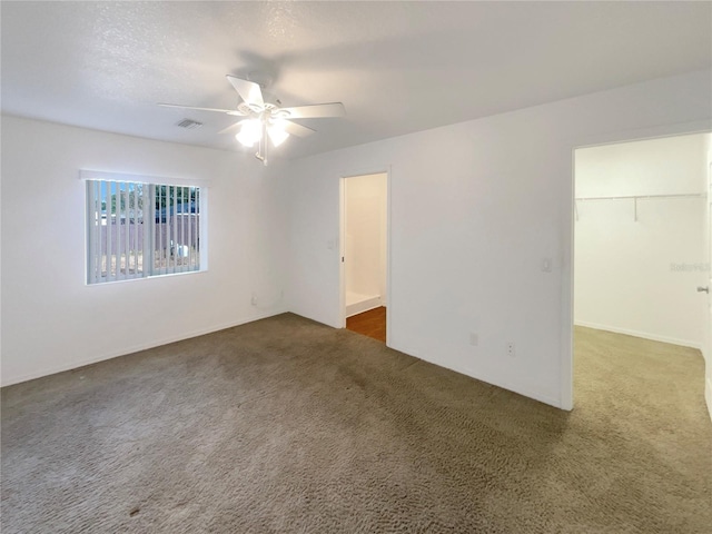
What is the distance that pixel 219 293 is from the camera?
4.38 meters

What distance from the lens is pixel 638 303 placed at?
13.3 ft

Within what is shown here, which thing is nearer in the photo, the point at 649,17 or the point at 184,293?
the point at 649,17

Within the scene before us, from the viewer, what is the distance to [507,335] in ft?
9.25

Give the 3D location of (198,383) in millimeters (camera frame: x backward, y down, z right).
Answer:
(-2932, 1091, -1477)

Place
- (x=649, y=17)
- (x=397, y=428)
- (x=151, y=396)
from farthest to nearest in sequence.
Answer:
1. (x=151, y=396)
2. (x=397, y=428)
3. (x=649, y=17)

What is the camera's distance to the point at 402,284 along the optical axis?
11.8ft

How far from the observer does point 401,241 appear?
3.56 m

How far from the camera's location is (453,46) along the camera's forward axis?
1.71 meters

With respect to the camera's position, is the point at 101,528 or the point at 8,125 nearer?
the point at 101,528

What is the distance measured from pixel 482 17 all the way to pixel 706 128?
173cm

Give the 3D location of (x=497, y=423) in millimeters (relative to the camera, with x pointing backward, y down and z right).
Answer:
(-2332, 1167, 1059)

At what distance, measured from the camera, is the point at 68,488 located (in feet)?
5.77

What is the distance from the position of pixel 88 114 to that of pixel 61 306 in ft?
6.24

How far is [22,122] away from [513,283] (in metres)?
4.68

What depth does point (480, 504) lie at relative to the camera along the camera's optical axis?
1.65 metres

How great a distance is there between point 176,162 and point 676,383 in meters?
5.74

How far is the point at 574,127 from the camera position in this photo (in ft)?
7.91

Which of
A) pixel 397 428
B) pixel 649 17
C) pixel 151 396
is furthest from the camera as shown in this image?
pixel 151 396

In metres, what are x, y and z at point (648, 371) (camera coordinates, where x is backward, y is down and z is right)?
(-3.11, 1.04, 2.91)

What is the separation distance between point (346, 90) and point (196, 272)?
3099 mm

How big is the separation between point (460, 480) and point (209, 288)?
3705 mm
